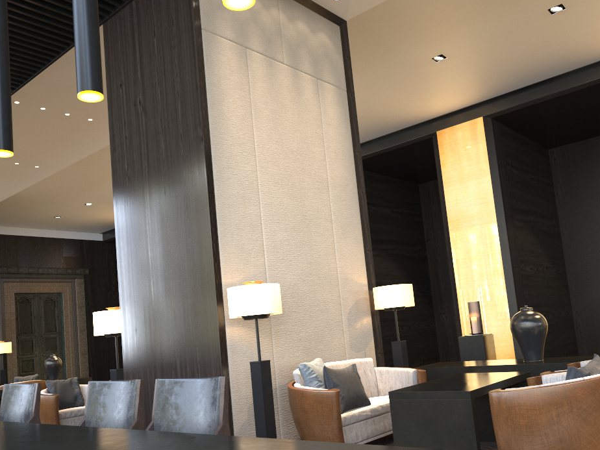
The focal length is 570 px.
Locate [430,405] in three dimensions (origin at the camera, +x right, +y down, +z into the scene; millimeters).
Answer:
(823, 1133, 3540)

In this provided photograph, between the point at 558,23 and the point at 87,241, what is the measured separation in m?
13.5

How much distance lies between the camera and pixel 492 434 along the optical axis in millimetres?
4254

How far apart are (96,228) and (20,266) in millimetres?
2227

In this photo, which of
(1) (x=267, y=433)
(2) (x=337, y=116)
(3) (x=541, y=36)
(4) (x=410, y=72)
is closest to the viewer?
(1) (x=267, y=433)

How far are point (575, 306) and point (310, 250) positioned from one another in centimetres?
806

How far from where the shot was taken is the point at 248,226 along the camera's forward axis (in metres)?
4.56

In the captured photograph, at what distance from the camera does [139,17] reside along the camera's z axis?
16.5ft

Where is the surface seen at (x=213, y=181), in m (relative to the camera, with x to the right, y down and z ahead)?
(-0.66, -0.33, 4.38)

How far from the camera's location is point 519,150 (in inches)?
407

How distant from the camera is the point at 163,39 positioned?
4769 mm

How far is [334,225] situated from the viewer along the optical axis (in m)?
5.44

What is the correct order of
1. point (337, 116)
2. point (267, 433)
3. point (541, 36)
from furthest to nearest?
point (541, 36)
point (337, 116)
point (267, 433)

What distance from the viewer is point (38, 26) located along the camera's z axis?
544 cm

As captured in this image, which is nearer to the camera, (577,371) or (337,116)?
(577,371)

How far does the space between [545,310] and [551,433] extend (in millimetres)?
7684

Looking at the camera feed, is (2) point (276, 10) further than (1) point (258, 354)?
Yes

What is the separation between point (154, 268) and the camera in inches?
183

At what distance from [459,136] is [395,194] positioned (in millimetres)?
3011

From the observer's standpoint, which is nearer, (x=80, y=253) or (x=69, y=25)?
(x=69, y=25)

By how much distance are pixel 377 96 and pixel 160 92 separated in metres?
4.81

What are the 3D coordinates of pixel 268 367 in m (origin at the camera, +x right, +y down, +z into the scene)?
(-0.22, 0.99, 3.95)

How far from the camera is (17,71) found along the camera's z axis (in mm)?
6175
